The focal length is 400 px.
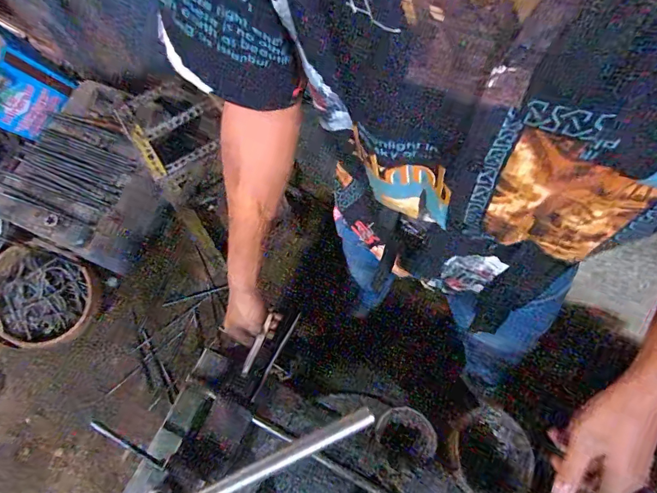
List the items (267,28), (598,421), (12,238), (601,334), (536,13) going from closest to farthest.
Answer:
1. (536,13)
2. (267,28)
3. (598,421)
4. (601,334)
5. (12,238)

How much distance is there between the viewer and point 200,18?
288 mm

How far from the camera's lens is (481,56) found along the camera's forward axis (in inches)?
8.14

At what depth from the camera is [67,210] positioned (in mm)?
1065

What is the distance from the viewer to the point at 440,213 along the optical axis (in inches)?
13.68

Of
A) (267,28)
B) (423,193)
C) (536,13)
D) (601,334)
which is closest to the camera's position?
(536,13)

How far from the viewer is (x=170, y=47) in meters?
0.326

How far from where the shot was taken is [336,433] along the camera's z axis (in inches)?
15.00

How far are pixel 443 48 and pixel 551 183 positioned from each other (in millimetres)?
115

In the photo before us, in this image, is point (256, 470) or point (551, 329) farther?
point (551, 329)

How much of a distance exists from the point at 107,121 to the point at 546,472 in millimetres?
1305

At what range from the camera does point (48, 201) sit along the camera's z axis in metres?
1.054

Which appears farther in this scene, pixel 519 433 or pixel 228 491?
pixel 519 433

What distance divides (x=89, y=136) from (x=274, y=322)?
0.901 metres

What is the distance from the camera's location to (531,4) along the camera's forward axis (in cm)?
18.3

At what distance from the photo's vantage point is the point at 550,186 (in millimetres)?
266

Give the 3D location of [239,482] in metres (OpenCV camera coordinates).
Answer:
(-0.084, 0.220, 0.367)

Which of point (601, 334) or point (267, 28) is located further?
point (601, 334)

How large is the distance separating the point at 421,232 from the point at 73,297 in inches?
47.34

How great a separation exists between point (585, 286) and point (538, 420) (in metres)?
0.213

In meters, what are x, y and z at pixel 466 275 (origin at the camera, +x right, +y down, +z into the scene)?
(0.162, 0.034, 0.487)

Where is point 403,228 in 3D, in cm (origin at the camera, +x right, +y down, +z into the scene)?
(8.4, -2.1, 46.5)

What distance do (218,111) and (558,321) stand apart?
856 mm
